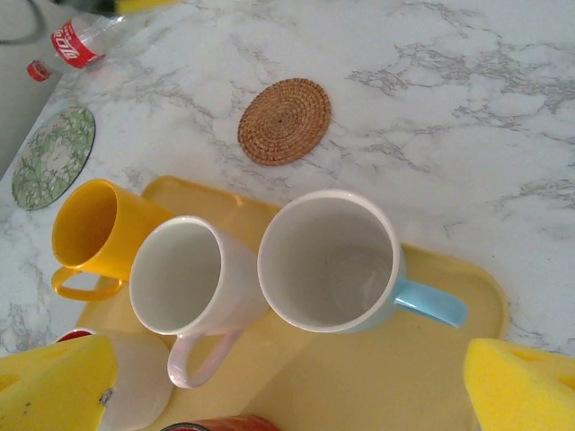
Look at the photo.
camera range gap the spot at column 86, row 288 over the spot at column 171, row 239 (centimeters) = 15.0
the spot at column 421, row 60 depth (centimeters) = 34.0
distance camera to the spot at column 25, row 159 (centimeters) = 57.9
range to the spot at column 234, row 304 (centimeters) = 24.1
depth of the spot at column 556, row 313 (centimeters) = 23.2
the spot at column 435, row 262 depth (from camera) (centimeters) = 26.8
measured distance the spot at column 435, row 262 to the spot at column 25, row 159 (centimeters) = 64.2
